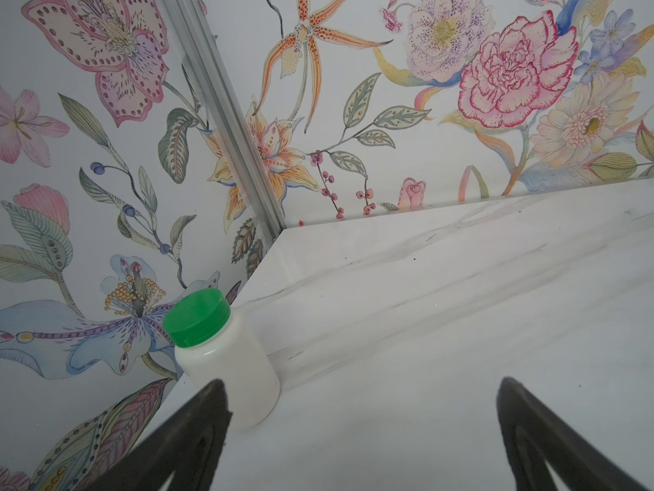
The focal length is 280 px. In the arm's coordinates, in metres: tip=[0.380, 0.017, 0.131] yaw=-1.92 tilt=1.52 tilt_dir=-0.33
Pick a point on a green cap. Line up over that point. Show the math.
Green cap: at (198, 318)
Where the gripper would land: below the image
Error right in the image: about -0.115 m
Error up in the image: about 0.079 m
Image right, in the arm's axes = (cos(yaw), sin(yaw)) = (cos(-1.92), sin(-1.92)) = (-0.342, -0.940)
Image up, in the arm's axes = (-sin(yaw), cos(yaw)) = (0.940, -0.342)
Move = error right * image right + error up * image up = -0.115 * (-0.342, -0.940) + 0.079 * (0.940, -0.342) = (0.114, 0.081) m
New position = tip + move = (0.380, 0.017) + (0.114, 0.081) = (0.494, 0.098) m
Distance to move = sqrt(0.114^2 + 0.081^2) = 0.140 m
Lined up before moving (within 0.02 m)? 0.140 >= 0.02, so no
